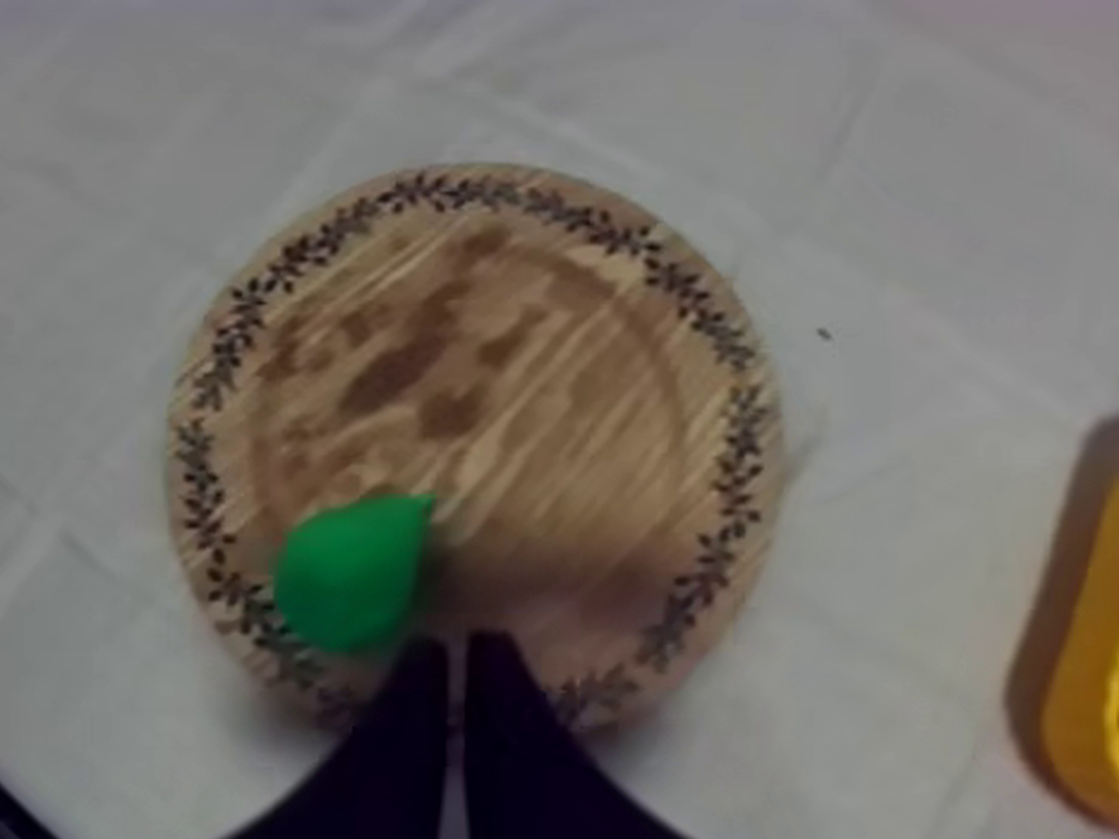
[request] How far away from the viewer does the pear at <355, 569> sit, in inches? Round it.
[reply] 15 in
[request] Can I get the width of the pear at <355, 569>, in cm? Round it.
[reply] 6 cm
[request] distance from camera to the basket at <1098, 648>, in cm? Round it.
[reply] 34 cm
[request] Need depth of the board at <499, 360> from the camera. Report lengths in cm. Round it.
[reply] 46 cm
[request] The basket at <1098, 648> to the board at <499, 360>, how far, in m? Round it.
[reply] 0.32 m
